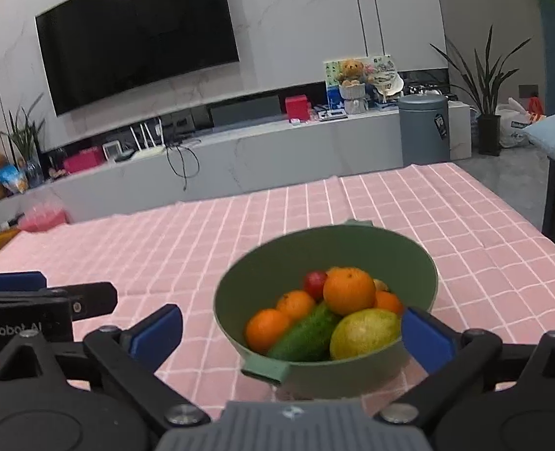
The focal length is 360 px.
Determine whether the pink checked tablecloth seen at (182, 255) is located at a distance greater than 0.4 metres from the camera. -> Yes
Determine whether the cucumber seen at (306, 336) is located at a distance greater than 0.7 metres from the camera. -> No
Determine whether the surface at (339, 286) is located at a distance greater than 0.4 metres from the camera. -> No
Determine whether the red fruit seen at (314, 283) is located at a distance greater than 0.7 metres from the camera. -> No
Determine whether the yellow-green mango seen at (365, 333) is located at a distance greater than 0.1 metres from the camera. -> Yes
